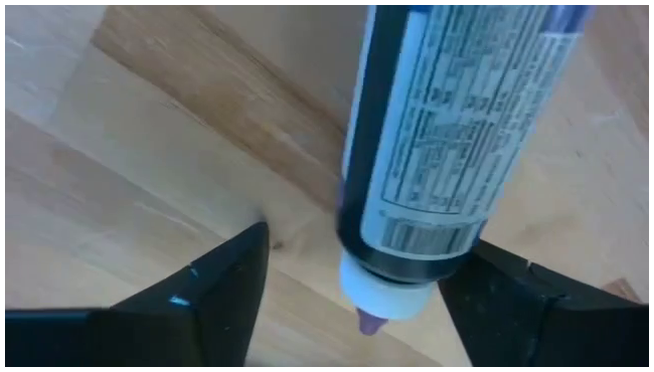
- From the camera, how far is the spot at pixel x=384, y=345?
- 0.151 metres.
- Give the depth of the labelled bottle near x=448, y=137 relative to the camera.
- 0.055 metres.
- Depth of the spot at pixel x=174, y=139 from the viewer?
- 0.090 metres.
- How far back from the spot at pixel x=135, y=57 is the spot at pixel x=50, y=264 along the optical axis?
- 0.039 metres.
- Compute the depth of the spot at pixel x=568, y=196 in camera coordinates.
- 0.104 metres.
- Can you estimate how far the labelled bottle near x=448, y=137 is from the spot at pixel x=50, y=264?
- 0.138 metres.
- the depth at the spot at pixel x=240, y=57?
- 0.078 metres.
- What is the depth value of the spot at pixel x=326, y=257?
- 0.117 metres.
